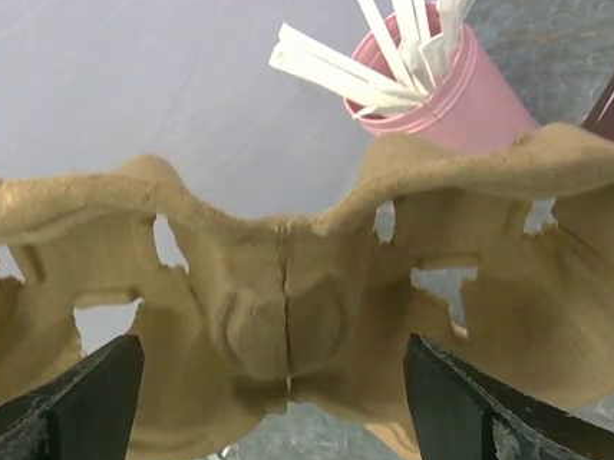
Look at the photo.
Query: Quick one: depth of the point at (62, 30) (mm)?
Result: ~461 millimeters
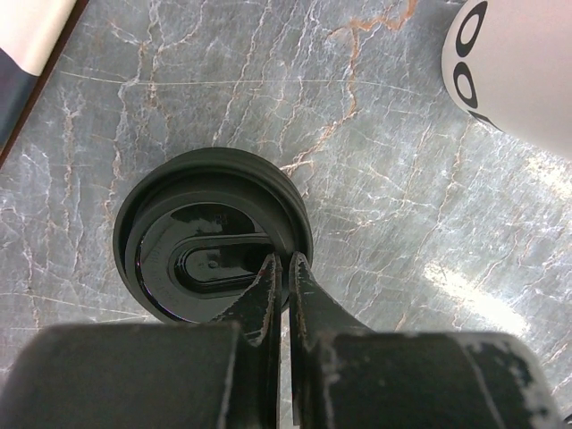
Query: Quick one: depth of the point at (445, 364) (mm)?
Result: ~32 millimeters
